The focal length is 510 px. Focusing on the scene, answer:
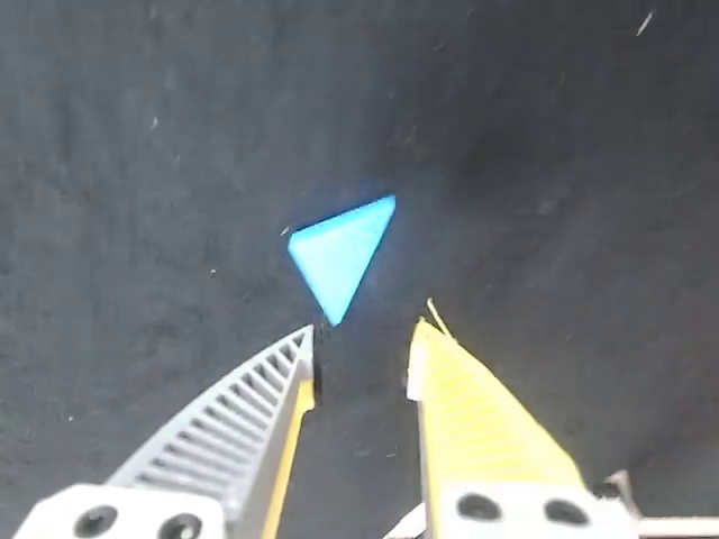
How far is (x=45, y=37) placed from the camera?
121 millimetres

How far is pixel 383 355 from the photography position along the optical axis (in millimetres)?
186

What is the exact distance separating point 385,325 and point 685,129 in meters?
0.11

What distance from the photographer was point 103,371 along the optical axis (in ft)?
0.59

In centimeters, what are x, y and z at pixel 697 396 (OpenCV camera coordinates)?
(15.0, 5.7, 22.0)

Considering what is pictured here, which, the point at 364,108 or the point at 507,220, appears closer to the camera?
the point at 364,108

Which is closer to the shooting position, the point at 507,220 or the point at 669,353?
the point at 507,220

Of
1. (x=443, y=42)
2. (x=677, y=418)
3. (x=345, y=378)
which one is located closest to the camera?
(x=443, y=42)

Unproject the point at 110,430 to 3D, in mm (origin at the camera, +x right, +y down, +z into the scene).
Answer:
(-91, 65, 199)

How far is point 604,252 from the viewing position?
0.555ft

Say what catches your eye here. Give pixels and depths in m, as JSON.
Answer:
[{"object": "light blue triangle", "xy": [339, 253], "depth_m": 0.155}]

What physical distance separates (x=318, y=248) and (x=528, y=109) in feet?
0.23

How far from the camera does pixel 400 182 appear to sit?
149mm

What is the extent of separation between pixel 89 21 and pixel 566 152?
130 mm

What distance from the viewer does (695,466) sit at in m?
0.25

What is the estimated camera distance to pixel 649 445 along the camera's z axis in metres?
0.24

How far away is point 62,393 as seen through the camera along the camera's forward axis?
0.18 m
